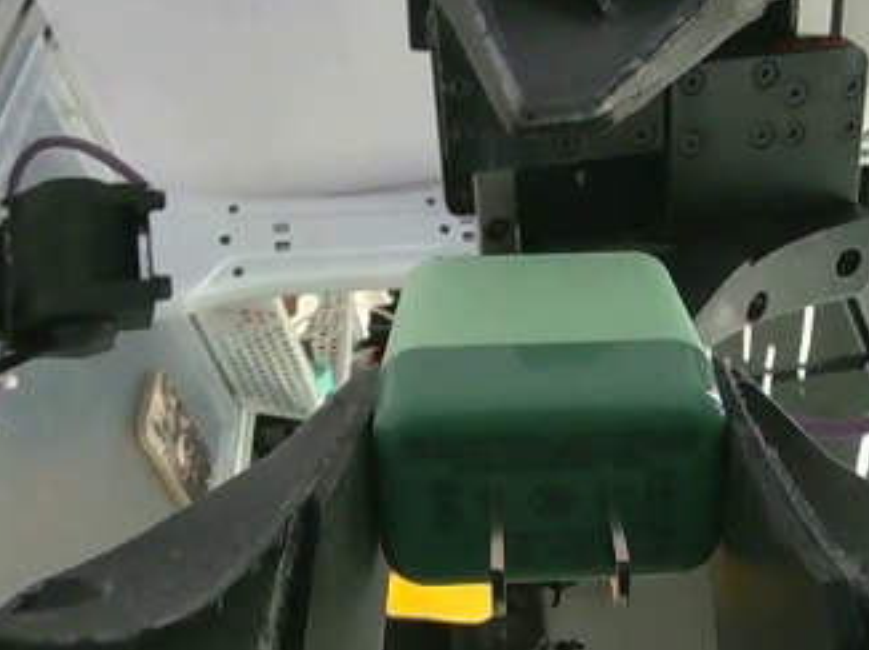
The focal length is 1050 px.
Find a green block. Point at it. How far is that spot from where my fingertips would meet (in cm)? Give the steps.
Where the fingertips would meet: at (553, 380), depth ≈ 14.9 cm
Green block: at (545, 392), depth ≈ 11.8 cm
Ahead = object depth - fingertip depth = 11.8 - 14.9 = -3.1 cm
Right of the fingertips ≈ -0.1 cm
Down from the fingertips ≈ -0.2 cm
Straight-line distance = √(ahead² + right² + down²) = √((-3.1)² + (-0.1)² + (-0.2)²) = 3.1 cm
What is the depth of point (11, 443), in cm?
66.3
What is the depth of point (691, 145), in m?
0.24
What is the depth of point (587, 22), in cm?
17.9
